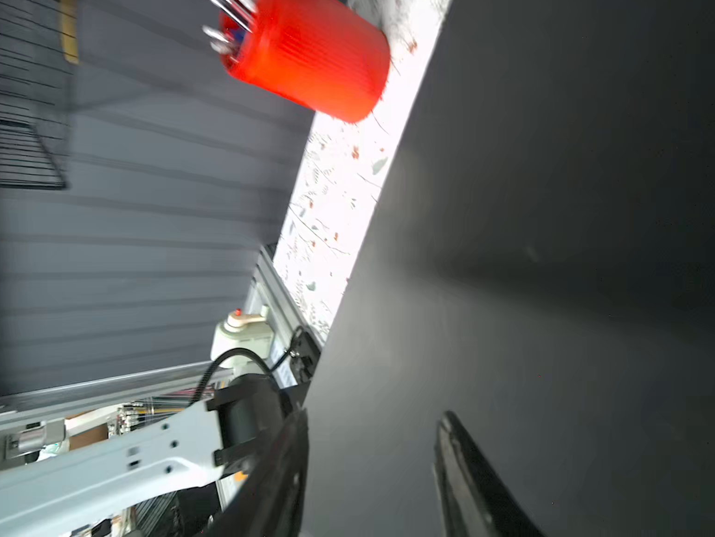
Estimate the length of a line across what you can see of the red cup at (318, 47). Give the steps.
Real span ≈ 14.7 cm
Endpoints: (254, 21), (387, 75)
Span in the image = sqrt((387 - 254)^2 + (75 - 21)^2) = 144 px
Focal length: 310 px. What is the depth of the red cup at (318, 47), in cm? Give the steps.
Distance from the camera = focal length * real span / span in the image = 310 * 14.7 / 144 = 31.6 cm
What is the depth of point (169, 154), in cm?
44.3
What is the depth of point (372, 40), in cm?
33.8
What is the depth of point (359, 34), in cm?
32.5
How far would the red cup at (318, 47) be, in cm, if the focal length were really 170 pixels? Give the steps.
Distance from the camera = focal length * real span / span in the image = 170 * 14.7 / 144 = 17.4 cm
